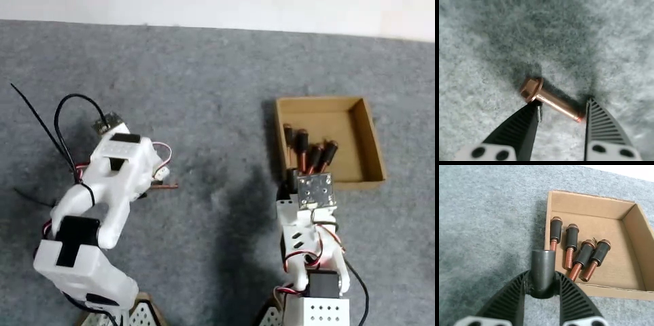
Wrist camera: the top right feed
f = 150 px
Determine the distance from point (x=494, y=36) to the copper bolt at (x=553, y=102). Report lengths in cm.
about 6.1 centimeters
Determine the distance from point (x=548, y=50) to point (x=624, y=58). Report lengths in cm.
about 5.0 centimeters
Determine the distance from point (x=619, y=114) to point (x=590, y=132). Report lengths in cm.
about 4.5 centimeters
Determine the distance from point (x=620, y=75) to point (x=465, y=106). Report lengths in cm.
about 12.1 centimeters
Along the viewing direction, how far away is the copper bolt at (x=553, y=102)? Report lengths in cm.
about 11.1 centimeters
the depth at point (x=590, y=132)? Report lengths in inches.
about 3.4 inches
